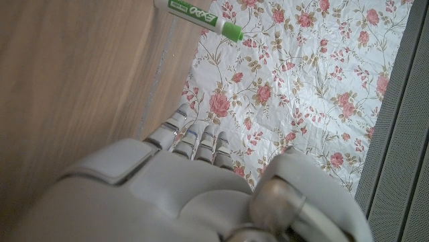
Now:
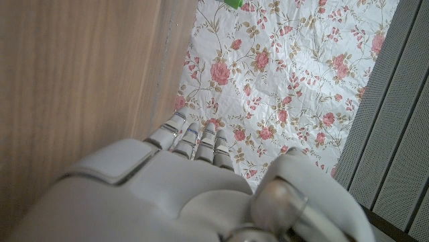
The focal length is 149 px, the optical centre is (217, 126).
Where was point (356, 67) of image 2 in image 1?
[362, 106]
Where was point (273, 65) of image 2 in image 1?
[276, 99]
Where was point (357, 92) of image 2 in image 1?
[366, 132]
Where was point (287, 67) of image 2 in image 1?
[290, 102]
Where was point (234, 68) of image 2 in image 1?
[234, 100]
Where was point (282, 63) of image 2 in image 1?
[285, 98]
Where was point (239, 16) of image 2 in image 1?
[241, 51]
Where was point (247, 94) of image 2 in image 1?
[248, 128]
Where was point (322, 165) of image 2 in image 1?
hidden
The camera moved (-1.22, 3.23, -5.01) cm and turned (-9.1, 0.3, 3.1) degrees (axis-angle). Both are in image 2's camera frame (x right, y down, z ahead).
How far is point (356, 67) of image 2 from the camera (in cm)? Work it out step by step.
Same point in image 1: (362, 106)
Lens distortion: small, but non-square pixels can throw off triangulation
Depth by eye ≈ 66.5 cm
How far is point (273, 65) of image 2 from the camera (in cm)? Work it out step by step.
Same point in image 1: (276, 99)
Lens distortion: small, but non-square pixels can throw off triangulation
Depth by eye ≈ 61.3 cm
